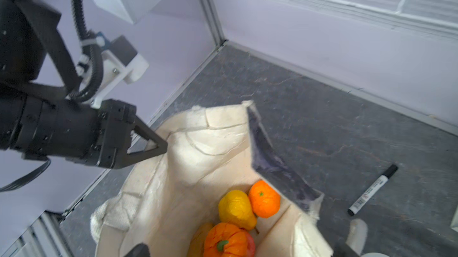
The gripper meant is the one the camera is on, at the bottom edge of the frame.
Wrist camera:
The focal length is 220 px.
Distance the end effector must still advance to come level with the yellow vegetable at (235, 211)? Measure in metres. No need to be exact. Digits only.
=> 0.23
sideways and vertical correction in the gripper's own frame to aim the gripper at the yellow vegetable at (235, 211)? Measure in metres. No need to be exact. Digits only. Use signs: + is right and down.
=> (-0.01, 0.21)
